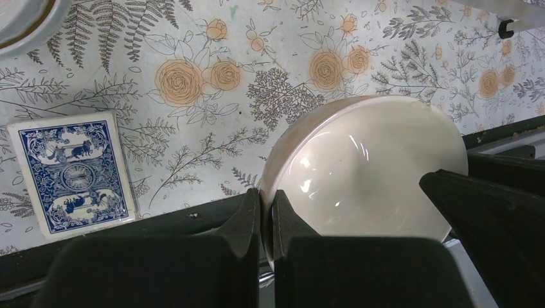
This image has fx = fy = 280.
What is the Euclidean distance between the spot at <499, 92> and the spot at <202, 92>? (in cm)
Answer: 41.1 centimetres
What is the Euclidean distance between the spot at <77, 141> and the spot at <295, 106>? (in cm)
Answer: 19.0 centimetres
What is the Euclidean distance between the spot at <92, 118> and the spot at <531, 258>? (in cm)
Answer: 27.4 centimetres
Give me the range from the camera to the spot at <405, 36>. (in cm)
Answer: 31.5 centimetres
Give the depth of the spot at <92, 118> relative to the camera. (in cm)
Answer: 20.5 centimetres
